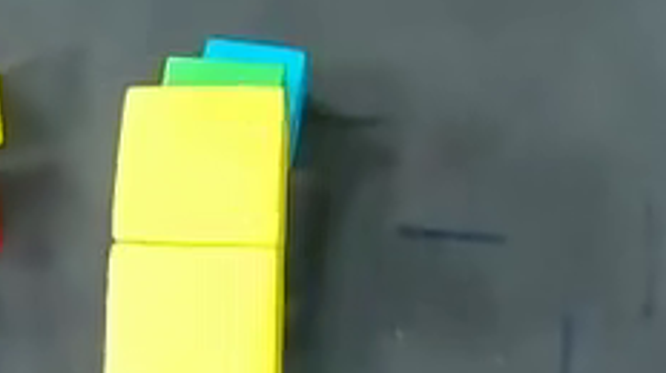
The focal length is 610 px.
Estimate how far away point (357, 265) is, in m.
0.19
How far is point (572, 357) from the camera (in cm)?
18.7
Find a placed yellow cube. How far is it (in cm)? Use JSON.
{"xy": [199, 167], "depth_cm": 10.5}
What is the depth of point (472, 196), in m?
0.20
